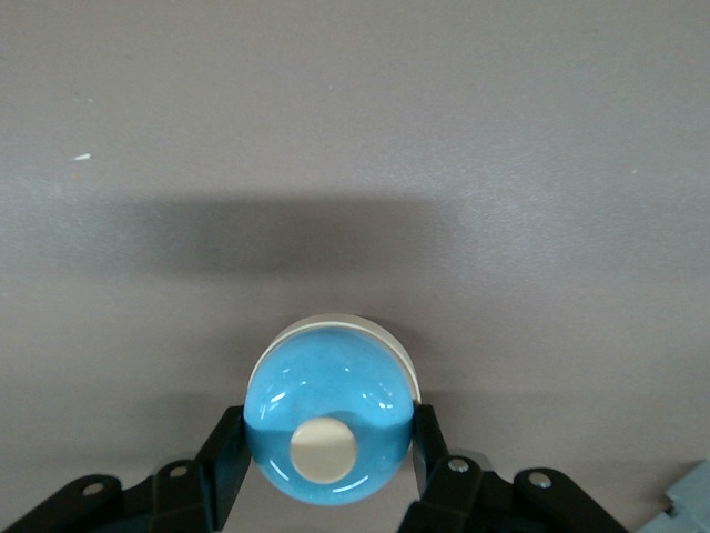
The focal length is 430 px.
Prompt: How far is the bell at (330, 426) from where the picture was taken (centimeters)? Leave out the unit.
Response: 12.2

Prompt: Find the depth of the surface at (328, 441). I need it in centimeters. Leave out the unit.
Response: 12.2

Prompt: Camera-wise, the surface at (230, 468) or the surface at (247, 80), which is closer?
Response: surface at (230, 468)

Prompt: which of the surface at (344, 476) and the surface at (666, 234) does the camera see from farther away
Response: surface at (666, 234)

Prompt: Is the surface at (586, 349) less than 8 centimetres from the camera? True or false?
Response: False.

